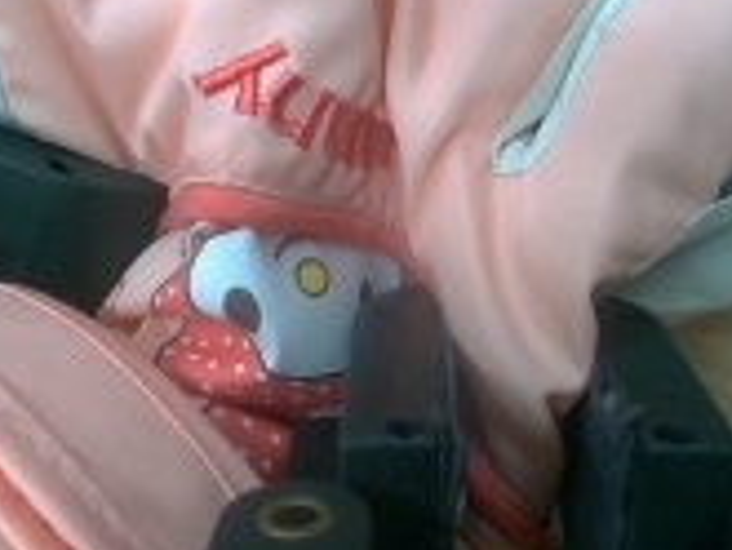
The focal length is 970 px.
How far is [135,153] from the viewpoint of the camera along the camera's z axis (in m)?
0.10

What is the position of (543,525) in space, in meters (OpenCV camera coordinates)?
(0.017, 0.024, 0.091)

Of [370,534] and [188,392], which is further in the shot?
[188,392]

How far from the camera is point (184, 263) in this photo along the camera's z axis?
92mm

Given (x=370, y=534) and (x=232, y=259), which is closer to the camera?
(x=370, y=534)

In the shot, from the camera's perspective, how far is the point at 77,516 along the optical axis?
2.98 inches

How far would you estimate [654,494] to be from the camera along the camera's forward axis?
7.1 cm

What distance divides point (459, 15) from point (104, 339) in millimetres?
43

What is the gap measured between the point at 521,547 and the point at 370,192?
0.121 feet

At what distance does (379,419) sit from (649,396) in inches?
0.88

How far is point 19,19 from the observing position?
90mm

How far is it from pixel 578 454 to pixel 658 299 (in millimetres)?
22

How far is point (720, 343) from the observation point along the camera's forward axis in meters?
0.13

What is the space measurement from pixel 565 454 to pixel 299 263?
31 millimetres

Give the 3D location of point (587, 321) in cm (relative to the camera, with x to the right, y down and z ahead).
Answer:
(2.0, 0.4, 8.6)

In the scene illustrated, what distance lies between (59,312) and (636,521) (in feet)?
0.17

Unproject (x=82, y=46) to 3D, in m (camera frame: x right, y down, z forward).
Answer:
(-0.026, -0.021, 0.091)

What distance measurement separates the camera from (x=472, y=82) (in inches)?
3.40

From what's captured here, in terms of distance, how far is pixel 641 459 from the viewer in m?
0.07

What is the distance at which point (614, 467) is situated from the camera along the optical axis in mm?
75
